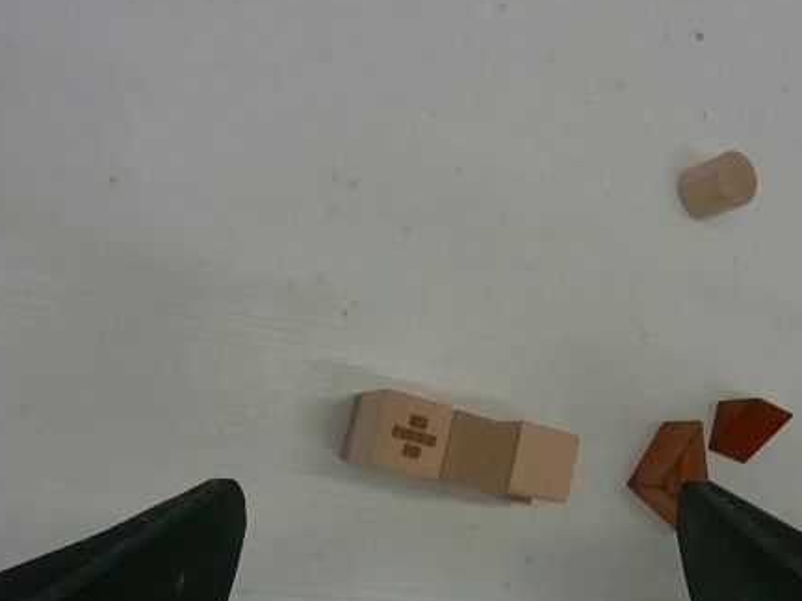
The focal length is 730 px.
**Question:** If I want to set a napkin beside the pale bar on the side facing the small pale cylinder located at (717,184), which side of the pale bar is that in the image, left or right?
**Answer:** right

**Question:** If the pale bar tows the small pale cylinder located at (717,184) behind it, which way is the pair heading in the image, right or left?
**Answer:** left

